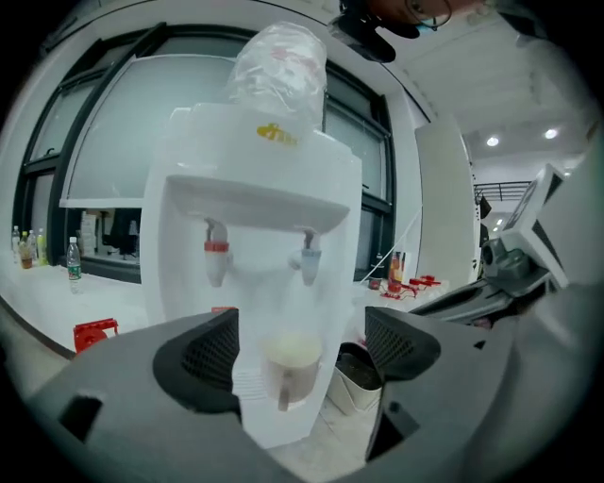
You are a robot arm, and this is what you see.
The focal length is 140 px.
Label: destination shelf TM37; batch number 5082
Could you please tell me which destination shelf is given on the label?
The destination shelf is TM37.
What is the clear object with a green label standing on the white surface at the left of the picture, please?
A plastic bottle
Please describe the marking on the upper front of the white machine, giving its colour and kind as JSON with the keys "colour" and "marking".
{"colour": "yellow", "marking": "logo"}
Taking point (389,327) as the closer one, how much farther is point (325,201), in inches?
around 5.2 in
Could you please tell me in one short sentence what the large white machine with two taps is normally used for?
It is normally used for dispensing drinking water.
